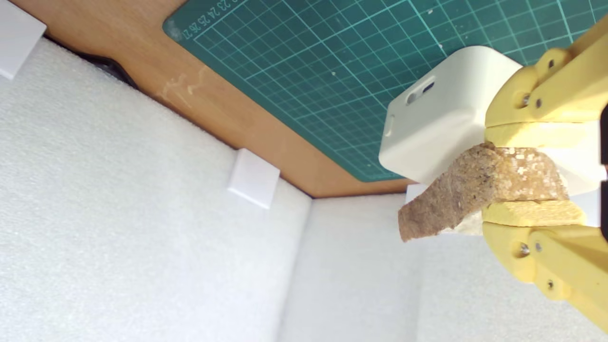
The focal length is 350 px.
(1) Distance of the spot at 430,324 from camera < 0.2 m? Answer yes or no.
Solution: no
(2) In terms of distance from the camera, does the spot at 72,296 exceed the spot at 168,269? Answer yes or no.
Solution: no
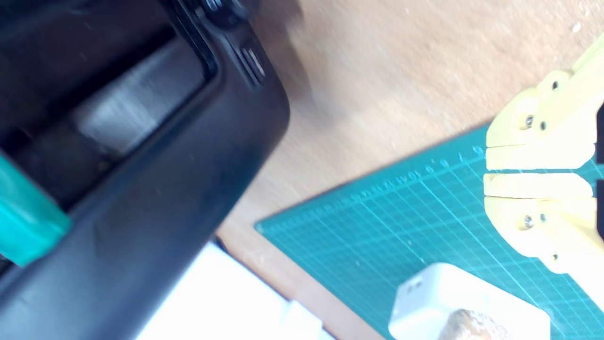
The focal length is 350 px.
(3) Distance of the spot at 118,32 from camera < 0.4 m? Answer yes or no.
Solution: yes
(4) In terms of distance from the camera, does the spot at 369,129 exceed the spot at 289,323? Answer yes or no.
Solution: no
